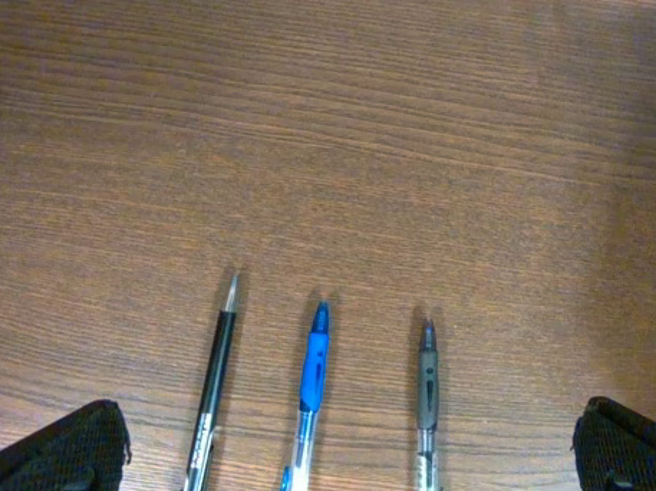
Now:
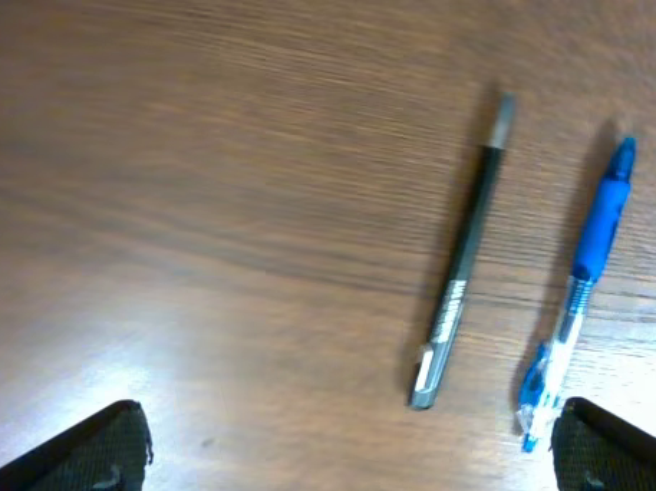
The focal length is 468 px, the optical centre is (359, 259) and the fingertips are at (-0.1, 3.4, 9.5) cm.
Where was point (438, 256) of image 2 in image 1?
[197, 395]
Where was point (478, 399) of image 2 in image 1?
out of view
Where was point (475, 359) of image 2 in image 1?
[235, 486]
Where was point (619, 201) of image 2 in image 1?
[320, 348]
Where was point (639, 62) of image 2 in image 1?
[328, 251]
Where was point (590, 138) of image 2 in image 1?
[302, 303]
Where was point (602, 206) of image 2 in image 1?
[310, 352]
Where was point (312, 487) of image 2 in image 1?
out of view
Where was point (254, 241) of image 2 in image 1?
[57, 386]
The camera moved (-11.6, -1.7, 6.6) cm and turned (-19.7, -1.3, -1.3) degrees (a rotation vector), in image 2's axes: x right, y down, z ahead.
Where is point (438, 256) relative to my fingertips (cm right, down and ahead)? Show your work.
Match in image 1: (197, 395)
Lens distortion: small
Corrected for the turn = (197, 395) rotated by (19.7, 1.3, 1.3) degrees = (213, 227)
Shift in x = 213 - 438 = -225 px
Pixels from centre = 213 - 359 = -146 px
Depth = (focal length * move right - pixels from centre * move ahead) / shift = (468 * (-11.6) - (-146) * 6.6) / (-225) = (-5428.8 - (-963.6)) / (-225) = -4465.2 / (-225) = 19.8 cm
Right of the camera = (x - centre x) * depth / focal length = (438 - 359) * 19.8 / 468 = 3.3 cm
Down from the camera = (y - centre y) * depth / focal length = (256 - 259) * 19.8 / 468 = -0.1 cm
From the fingertips = (right, down, depth) - fingertips = (3.3, -0.1, 19.8) - (-0.1, 3.4, 9.5) = (3.4, -3.5, 10.3) cm
If I closed now, would that point be between the fingertips? no
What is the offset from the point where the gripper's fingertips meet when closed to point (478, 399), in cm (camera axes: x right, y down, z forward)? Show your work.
Match in image 1: out of view, so can't triangulate
Depth ~ 21.8 cm
Right of the camera = (x - centre x) * depth / focal length = (478 - 359) * 21.8 / 468 = 5.5 cm
Down from the camera = (y - centre y) * depth / focal length = (399 - 259) * 21.8 / 468 = 6.5 cm
From the fingertips = (right, down, depth) - fingertips = (5.5, 6.5, 21.8) - (-0.1, 3.4, 9.5) = (5.6, 3.1, 12.3) cm
If I closed now, would that point be between the fingertips? no
